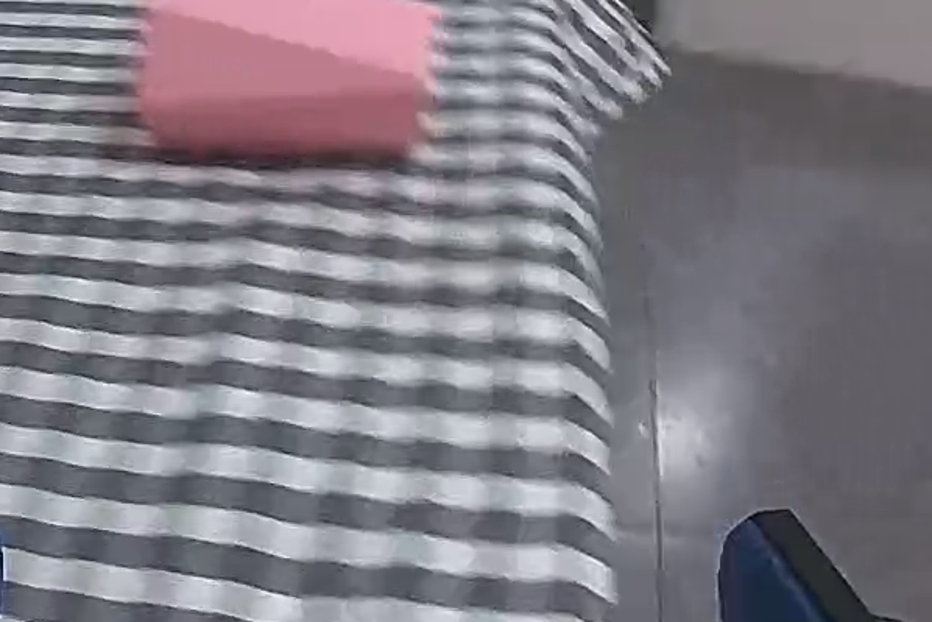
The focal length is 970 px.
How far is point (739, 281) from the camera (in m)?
1.008
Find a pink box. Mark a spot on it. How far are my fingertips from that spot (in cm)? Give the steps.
Where the fingertips would meet: pixel (372, 510), depth ~ 12.9 cm
Pink box: pixel (256, 58), depth ~ 30.8 cm
Forward = object depth - fingertip depth = 30.8 - 12.9 = 17.9 cm
Right of the fingertips ~ -3.6 cm
Down from the fingertips ~ -9.7 cm
Straight-line distance = sqrt(forward**2 + right**2 + down**2) = sqrt(17.9**2 + (-3.6)**2 + (-9.7)**2) = 20.7 cm
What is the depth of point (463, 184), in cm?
32.8
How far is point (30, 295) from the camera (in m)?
0.294
